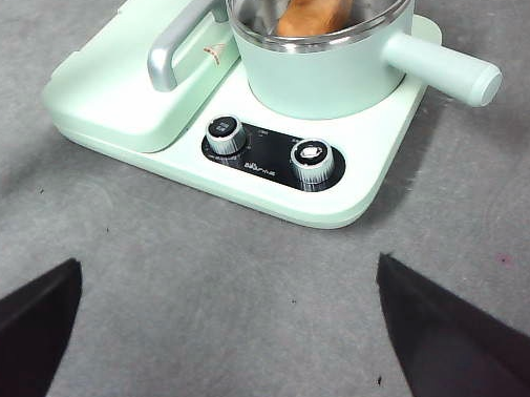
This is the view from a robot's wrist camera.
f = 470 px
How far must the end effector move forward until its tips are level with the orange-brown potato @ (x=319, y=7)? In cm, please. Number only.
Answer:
31.2
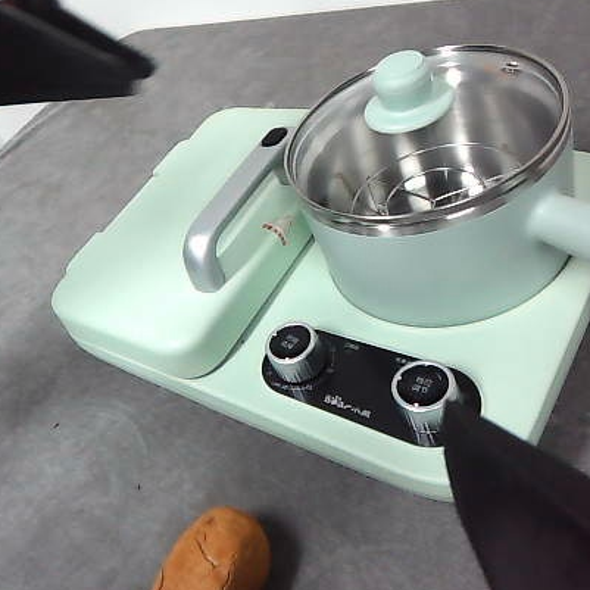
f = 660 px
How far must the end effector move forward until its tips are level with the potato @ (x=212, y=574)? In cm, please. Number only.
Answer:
16.6
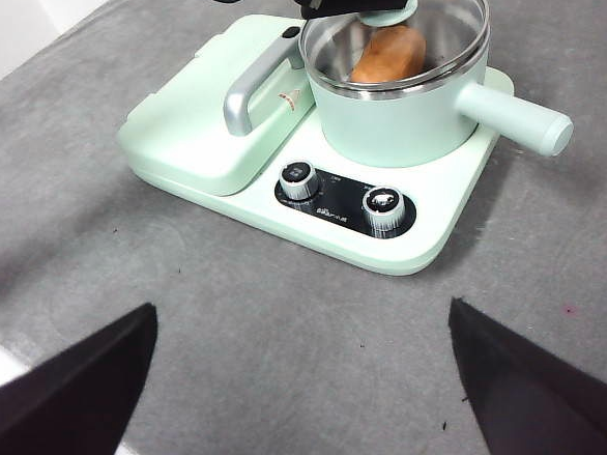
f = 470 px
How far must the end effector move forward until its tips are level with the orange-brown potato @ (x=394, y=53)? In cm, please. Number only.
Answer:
31.4
